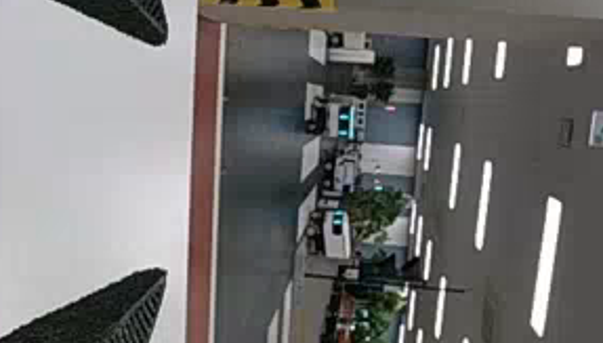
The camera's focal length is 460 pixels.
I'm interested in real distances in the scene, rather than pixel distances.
**For the log: distance between point (148, 120) and point (389, 207)? No need to be exact. Use a full sentence.**
The segment joining point (148, 120) and point (389, 207) has a length of 8.7 m.

**For my depth test, please say which of point (389, 207) and point (532, 293) is the farther object. Use a full sentence.**
Between point (389, 207) and point (532, 293), the more distant from the lens is point (389, 207).

**How far into the scene is point (276, 203), counting from the camera? No need to be exact. Use a full sentence.**
The range from the camera to point (276, 203) is 5.3 m.

